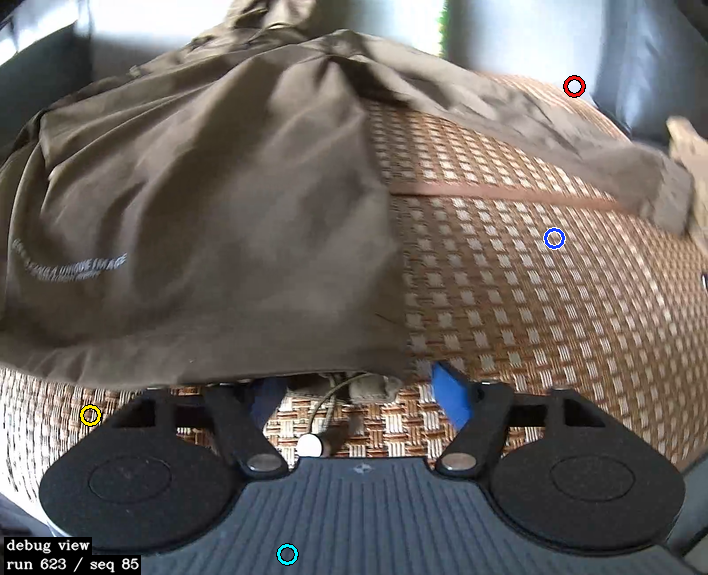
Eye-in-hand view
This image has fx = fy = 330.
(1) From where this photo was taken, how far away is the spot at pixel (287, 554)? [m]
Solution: 0.038
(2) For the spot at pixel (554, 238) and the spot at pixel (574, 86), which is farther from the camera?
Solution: spot at pixel (574, 86)
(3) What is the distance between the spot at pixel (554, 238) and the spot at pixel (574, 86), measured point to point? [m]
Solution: 0.557
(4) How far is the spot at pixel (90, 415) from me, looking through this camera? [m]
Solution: 0.142
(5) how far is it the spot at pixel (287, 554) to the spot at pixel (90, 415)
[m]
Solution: 0.190
